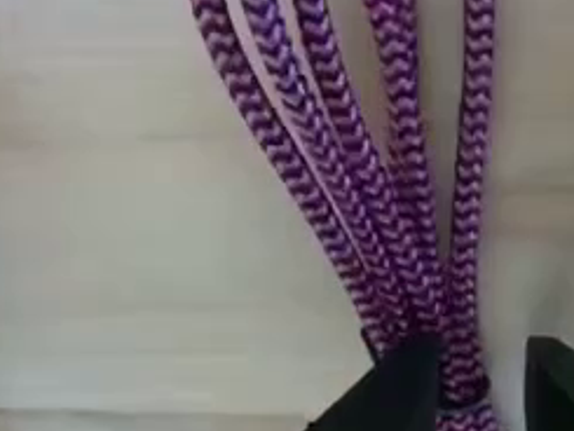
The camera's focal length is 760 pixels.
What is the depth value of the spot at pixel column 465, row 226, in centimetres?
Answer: 10
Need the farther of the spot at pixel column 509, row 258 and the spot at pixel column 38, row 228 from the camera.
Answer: spot at pixel column 38, row 228
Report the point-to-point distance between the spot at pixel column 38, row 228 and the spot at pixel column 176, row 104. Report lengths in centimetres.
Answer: 3
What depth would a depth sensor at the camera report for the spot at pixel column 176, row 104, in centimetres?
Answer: 11
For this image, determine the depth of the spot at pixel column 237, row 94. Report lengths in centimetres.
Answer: 10
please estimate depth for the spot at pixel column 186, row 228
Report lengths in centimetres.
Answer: 12
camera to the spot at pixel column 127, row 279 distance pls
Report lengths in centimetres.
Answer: 12
